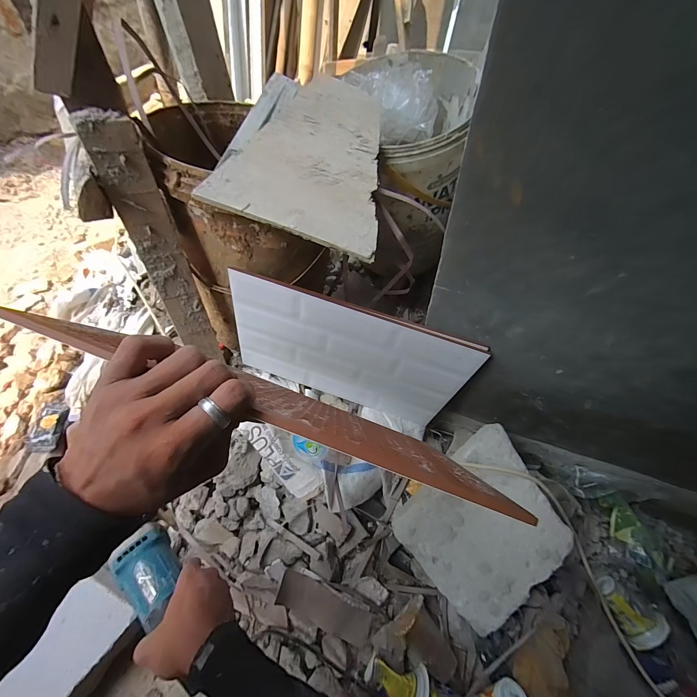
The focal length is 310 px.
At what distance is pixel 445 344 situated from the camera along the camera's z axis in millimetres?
454

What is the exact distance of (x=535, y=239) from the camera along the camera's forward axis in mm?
305

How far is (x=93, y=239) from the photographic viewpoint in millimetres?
1441

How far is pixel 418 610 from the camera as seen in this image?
498 millimetres

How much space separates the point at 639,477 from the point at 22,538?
784 mm

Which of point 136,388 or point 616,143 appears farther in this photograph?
point 616,143

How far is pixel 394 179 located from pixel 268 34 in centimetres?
229.3

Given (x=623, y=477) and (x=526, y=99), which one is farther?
(x=623, y=477)

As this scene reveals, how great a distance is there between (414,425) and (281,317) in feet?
1.144

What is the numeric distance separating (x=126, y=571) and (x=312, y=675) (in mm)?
341

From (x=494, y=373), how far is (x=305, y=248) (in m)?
0.361

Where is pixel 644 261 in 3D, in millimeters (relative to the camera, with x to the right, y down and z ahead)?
(270, -79, 282)

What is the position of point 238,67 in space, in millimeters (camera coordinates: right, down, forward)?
(-565, -1447, 1590)

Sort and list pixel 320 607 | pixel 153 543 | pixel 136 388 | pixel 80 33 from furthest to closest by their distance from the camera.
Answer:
pixel 320 607
pixel 153 543
pixel 80 33
pixel 136 388

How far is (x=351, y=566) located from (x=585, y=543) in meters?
0.455

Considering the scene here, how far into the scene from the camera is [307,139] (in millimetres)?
443

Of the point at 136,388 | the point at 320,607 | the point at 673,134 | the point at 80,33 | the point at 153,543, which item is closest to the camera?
the point at 136,388

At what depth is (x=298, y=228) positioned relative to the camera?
1.082 ft

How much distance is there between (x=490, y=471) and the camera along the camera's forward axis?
50.9 centimetres

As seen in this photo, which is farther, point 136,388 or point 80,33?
point 80,33

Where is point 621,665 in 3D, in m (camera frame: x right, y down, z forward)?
(0.463, 0.539, 0.524)

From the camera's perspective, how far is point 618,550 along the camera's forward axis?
23.44 inches

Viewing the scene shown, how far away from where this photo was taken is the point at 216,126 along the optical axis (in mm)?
553
